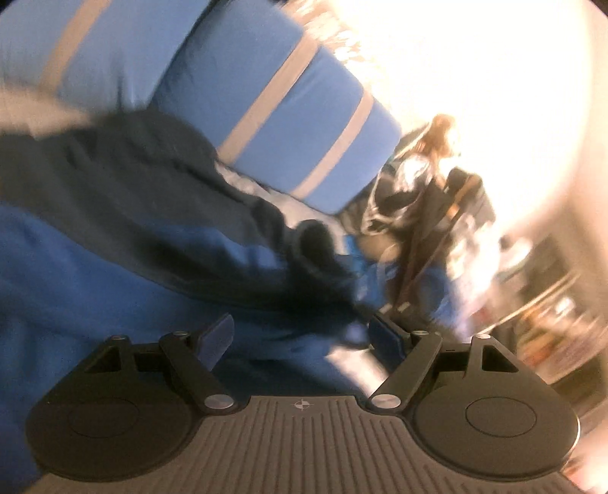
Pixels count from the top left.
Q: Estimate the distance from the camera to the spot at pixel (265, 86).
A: 43.3 centimeters or so.
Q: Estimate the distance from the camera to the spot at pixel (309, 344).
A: 30.8 centimeters or so.
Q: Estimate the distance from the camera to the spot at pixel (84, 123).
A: 30.6 centimeters or so.
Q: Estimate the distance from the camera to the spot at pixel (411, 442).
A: 4.5 centimeters or so.
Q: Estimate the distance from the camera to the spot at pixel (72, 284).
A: 18.9 centimeters or so.
